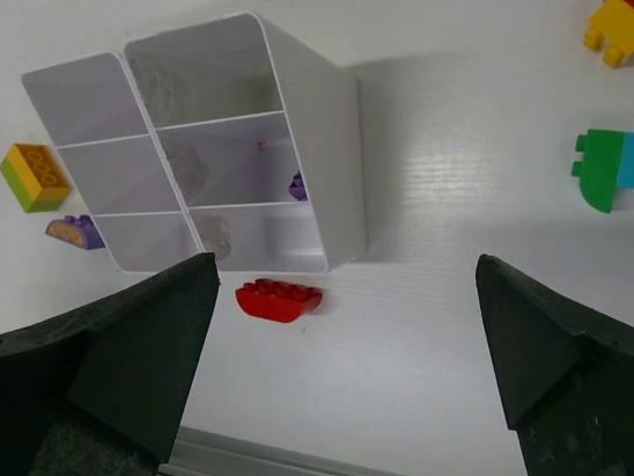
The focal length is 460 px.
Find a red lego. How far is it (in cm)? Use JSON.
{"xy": [272, 300], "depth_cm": 35.3}
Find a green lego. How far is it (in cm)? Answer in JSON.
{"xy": [601, 146], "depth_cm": 25.9}
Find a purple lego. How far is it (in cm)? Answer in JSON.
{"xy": [79, 231], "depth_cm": 43.4}
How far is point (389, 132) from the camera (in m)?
0.34
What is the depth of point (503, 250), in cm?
31.4
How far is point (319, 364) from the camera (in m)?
0.38
